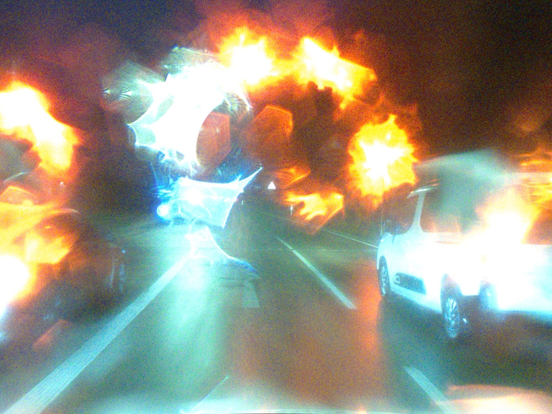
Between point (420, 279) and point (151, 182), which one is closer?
point (420, 279)

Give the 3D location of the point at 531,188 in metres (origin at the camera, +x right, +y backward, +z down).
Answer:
(2.43, -5.30, -0.16)

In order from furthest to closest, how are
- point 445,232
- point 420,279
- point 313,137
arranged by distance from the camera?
point 313,137
point 420,279
point 445,232

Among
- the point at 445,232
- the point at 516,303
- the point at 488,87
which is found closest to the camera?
the point at 516,303

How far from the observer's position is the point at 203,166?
41.0m

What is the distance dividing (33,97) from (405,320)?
9139 millimetres

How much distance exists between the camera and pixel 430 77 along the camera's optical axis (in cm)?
2033

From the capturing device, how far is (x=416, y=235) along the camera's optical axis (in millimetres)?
7469

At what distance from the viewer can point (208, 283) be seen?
1032 cm

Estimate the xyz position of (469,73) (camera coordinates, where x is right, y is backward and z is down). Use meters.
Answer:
(7.13, -20.61, -4.69)

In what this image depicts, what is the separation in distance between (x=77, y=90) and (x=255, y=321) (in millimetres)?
7599

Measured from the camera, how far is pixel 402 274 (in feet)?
27.1

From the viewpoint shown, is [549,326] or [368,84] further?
[368,84]

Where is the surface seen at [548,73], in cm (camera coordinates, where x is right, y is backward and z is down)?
(878, -1800, -411)

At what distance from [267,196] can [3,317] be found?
5500 cm

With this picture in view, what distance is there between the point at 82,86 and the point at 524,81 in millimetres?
14685

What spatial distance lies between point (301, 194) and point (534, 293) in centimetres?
5474

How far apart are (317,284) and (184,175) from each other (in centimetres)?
3169

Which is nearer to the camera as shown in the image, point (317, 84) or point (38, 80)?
point (38, 80)

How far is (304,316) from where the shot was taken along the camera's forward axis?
7.51 m

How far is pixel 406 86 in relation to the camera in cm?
3100

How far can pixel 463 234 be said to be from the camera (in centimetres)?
602

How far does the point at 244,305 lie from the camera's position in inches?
325
